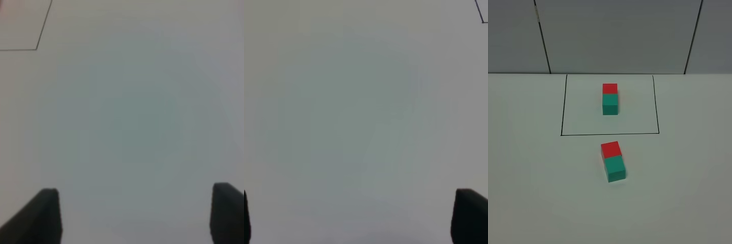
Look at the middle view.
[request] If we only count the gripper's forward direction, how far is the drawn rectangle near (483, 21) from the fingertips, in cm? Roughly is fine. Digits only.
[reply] 30
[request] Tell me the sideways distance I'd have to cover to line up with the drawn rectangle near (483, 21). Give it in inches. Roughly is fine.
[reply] 8 to the right
